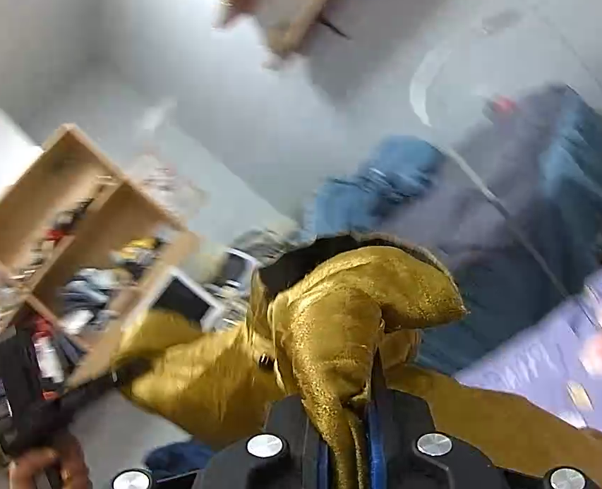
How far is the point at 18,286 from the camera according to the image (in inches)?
69.73

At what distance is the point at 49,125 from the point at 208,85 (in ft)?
4.150

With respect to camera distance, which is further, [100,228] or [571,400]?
[100,228]

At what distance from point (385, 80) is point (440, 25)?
361mm

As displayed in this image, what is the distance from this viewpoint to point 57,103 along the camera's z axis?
8.584ft

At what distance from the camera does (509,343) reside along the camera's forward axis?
4.218 feet

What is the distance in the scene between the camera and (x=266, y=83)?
2.026m

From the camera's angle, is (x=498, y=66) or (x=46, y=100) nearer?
(x=498, y=66)

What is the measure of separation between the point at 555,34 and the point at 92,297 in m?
2.129

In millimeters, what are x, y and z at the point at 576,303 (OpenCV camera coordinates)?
(461, 101, 615)

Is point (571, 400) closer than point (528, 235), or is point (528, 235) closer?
point (571, 400)

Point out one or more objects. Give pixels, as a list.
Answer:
- gold jacket (347, 327)

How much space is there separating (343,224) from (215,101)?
40.69 inches

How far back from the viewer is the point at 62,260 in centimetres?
193.2

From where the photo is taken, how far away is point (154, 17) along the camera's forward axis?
2138 mm

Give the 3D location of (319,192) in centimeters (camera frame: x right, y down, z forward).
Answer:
(10.1, -29.3, 241.4)

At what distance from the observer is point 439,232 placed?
4.004ft

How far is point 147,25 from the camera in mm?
2225
